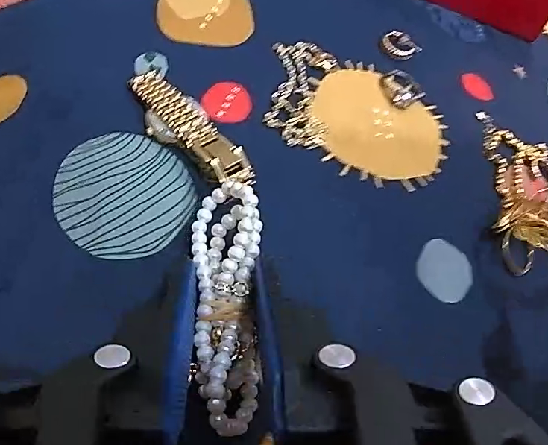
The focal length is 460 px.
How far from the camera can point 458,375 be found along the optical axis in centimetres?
14.1

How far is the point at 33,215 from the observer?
131 millimetres

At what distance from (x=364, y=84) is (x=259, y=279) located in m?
0.125

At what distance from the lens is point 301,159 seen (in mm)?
170

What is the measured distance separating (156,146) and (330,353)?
10.4 cm

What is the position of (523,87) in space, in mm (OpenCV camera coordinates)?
(149, -72, 233)

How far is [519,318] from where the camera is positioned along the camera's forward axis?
0.516 feet

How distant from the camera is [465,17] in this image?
0.818 ft

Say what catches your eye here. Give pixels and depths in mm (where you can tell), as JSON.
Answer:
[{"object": "white pearl bracelet", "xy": [227, 253]}, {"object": "gold chain", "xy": [297, 90]}, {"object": "gold watch", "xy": [186, 130], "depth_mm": 155}]

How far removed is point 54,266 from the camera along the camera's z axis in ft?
0.417

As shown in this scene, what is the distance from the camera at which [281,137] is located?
172 millimetres

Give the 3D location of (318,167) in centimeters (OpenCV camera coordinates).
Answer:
(1.7, -2.0, 17.0)

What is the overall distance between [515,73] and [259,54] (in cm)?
16.0

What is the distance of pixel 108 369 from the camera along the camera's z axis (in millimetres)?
71

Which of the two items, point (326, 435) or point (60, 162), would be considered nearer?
point (326, 435)

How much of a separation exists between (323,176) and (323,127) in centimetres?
2.4

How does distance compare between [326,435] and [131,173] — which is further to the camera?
[131,173]

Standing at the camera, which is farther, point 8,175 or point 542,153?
point 542,153
